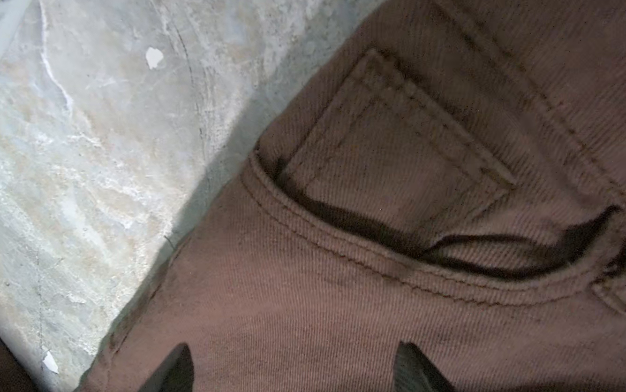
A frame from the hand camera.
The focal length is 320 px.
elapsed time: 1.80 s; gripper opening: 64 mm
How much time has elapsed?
1.80 s
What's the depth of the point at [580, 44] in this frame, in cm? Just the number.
8.2
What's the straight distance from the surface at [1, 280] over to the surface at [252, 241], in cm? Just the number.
22.2
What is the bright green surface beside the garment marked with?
The surface is pale grey, not green; it has whitish patches and thin dark lines
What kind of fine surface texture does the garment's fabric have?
Fine ribbed lines
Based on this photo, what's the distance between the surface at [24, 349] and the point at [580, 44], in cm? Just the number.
36.4
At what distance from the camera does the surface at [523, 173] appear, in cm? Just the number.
9.8
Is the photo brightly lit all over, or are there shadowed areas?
There are shadowed areas
